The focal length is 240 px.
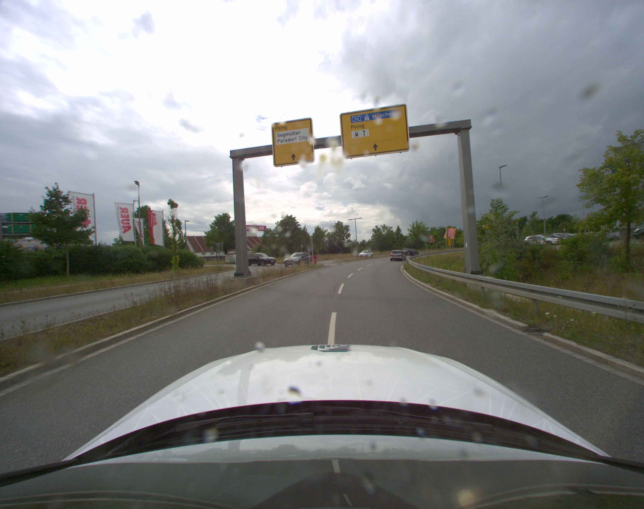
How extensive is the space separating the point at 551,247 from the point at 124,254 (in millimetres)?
30869

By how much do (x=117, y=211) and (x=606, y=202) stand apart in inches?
1404

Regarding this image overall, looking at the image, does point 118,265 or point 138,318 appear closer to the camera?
point 138,318

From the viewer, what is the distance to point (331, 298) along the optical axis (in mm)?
8342

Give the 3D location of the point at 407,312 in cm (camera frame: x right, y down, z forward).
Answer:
(221, 146, 621)

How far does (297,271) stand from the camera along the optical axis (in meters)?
18.8

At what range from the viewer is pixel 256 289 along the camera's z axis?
1046cm

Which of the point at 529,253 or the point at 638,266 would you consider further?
the point at 529,253

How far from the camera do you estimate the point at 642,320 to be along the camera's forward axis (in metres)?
3.36

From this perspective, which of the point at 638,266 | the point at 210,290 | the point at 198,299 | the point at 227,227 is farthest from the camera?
the point at 227,227

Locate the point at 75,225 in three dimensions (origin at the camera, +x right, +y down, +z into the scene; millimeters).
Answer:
(-17487, -2068, 17700)

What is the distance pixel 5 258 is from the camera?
14.1m

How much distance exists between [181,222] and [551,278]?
23.5 meters

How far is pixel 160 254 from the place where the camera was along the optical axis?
24.3 metres

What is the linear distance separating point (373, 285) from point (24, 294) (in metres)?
14.0

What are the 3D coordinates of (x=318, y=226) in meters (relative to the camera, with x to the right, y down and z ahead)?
(-0.78, -6.97, 60.96)

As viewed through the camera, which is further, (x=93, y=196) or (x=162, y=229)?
(x=162, y=229)

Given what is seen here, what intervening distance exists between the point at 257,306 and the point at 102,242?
21422 millimetres

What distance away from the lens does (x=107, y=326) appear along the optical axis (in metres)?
5.27

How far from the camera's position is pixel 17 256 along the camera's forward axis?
1471cm

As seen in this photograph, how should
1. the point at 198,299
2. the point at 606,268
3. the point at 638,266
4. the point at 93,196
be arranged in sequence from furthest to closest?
1. the point at 93,196
2. the point at 606,268
3. the point at 638,266
4. the point at 198,299

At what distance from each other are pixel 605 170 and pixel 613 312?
396 inches

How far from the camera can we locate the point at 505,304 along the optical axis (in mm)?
6121
